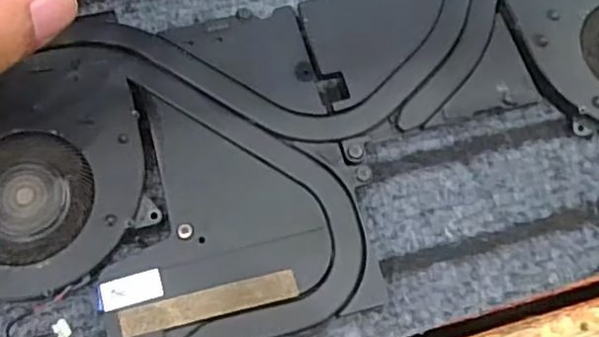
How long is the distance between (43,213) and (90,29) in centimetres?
7.9

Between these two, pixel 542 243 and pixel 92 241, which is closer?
pixel 92 241

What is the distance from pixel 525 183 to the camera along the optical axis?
256 mm

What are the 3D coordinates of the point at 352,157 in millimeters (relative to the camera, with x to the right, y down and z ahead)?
(19, -5, 242)

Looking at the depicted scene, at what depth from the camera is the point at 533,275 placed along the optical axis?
0.804ft

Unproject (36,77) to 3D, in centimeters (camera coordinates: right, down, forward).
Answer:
(-10.0, -3.5, 23.3)

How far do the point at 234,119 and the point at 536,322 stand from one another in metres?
0.131

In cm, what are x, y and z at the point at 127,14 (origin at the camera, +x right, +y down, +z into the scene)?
(-7.4, -6.6, 26.3)

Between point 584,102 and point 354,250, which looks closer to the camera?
point 354,250

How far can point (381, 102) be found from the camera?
251 millimetres

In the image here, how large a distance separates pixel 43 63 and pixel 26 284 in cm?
8.2

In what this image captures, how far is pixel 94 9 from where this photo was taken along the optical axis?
26.1 centimetres

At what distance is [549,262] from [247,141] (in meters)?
0.118

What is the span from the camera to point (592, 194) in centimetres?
25.7

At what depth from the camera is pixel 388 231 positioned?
0.803 ft

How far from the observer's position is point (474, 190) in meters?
0.253

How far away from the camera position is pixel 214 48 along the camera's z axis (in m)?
0.250

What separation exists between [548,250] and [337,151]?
85 millimetres

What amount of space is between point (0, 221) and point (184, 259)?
0.219ft

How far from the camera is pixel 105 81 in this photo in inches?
9.41
